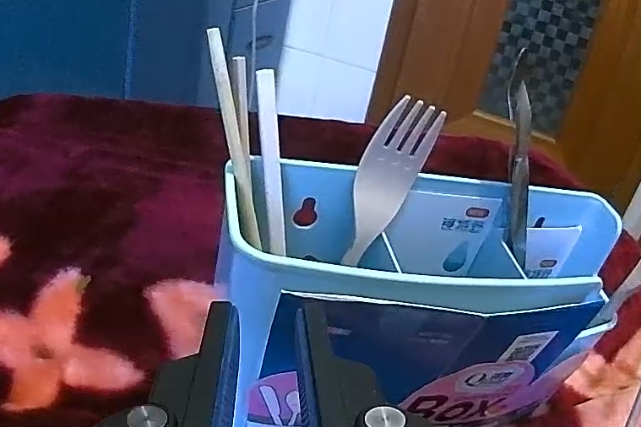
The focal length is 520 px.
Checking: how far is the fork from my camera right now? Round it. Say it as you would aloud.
Twenty-one centimetres.

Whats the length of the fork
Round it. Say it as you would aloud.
Six centimetres.

